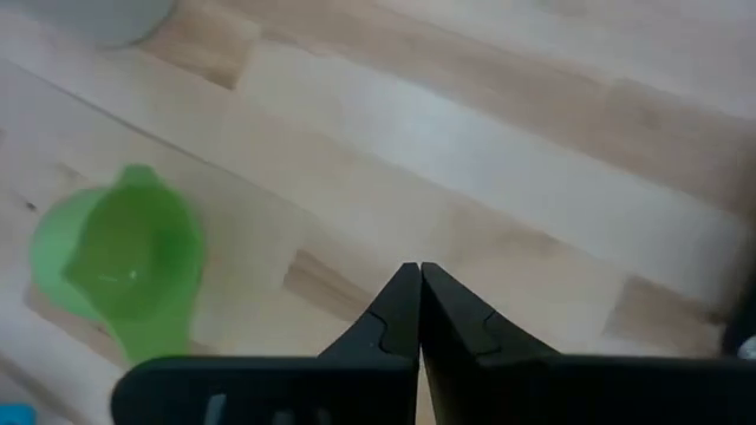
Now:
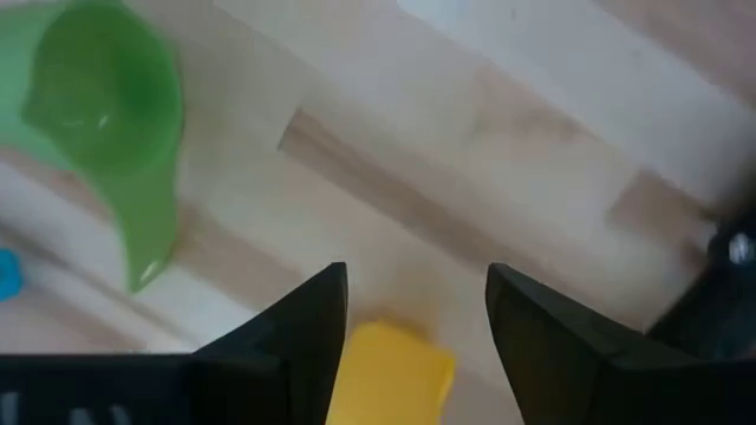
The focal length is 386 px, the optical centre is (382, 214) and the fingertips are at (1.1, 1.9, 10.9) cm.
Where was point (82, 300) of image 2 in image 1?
out of view
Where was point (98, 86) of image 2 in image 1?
[134, 247]
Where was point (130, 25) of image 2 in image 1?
[167, 197]
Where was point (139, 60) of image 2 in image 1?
[170, 223]
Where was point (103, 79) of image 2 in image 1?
[139, 241]
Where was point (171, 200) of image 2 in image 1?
[184, 338]
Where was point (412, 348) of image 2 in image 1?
out of view
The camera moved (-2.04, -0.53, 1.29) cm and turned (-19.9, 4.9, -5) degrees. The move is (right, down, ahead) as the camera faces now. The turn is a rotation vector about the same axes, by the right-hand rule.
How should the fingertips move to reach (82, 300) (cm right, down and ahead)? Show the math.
Same point in image 1: out of view, so can't triangulate
Depth ~ 23.0 cm
Right of the camera ~ -18.2 cm
Down from the camera ~ 5.2 cm
From the fingertips = (right, down, depth) - fingertips = (-18.2, 5.2, 23.0) - (1.1, 1.9, 10.9) = (-19.3, 3.3, 12.1) cm
Is that point where the fingertips would close? no
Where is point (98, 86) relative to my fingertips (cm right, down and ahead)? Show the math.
Same point in image 1: (134, 247)
Lens distortion: small
Without the rotation = (134, 247) rotated by (19.9, -4.9, 5) degrees = (76, 82)
Parallax in x = 76 - 98 = -22 px
Pixels from centre = 76 - 382 = -306 px
Depth = (focal length * move right - pixels from centre * move ahead) / parallax = (386 * (-2.04) - (-306) * 1.29) / (-22) = (-787.44 - (-394.74)) / (-22) = -392.7 / (-22) = 17.8 cm
Right of the camera ~ -13.3 cm
Down from the camera ~ -6.0 cm
From the fingertips = (right, down, depth) - fingertips = (-13.3, -6.0, 17.8) - (1.1, 1.9, 10.9) = (-14.4, -7.9, 6.9) cm
Is that point where the fingertips would close? no
